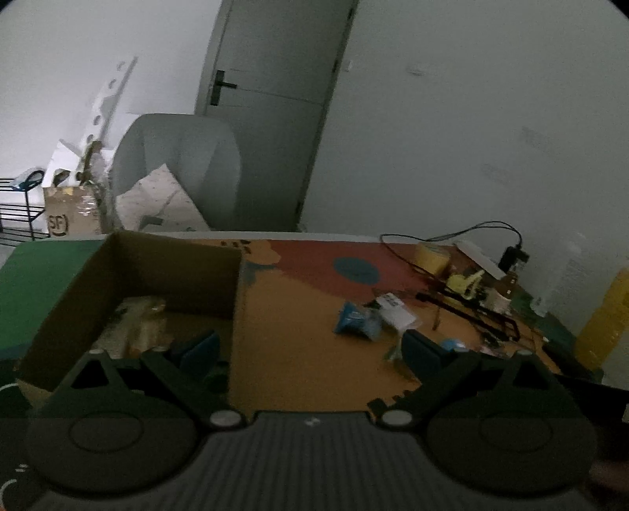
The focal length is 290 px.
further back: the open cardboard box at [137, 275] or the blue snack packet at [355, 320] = The blue snack packet
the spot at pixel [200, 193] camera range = 97.4 cm
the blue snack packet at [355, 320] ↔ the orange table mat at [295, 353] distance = 8.8 cm
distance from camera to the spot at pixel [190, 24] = 117.9 cm
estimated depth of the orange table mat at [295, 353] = 32.5 cm
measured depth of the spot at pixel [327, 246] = 58.2 cm
